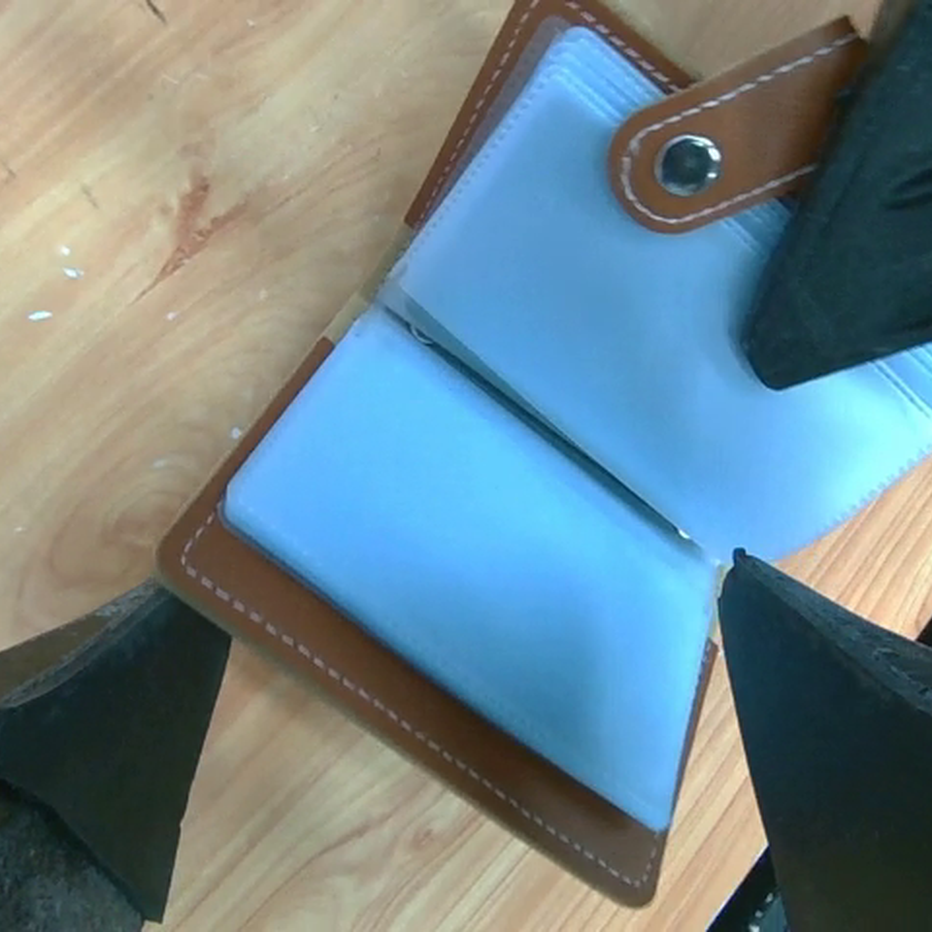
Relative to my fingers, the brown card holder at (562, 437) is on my right.
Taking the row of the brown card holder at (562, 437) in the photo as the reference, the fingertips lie below it.
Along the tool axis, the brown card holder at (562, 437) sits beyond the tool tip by 3.0 centimetres.
